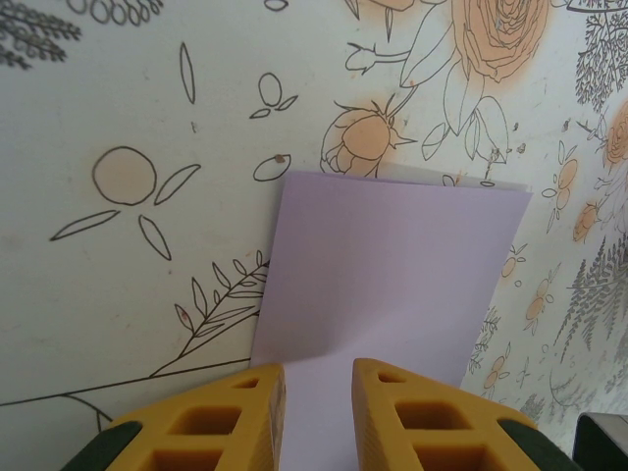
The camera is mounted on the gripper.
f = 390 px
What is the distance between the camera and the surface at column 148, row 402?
The camera is 76 mm from the surface at column 148, row 402.
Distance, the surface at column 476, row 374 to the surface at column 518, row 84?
Close to 112 mm.
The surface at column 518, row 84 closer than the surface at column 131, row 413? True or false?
False.
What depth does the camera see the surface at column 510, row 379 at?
183 mm or so.
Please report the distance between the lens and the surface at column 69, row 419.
Depth: 68 mm.
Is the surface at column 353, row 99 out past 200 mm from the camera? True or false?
False.
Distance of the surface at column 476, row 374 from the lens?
I'd say 159 mm.
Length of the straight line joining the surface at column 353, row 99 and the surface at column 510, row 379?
My estimate is 166 mm.
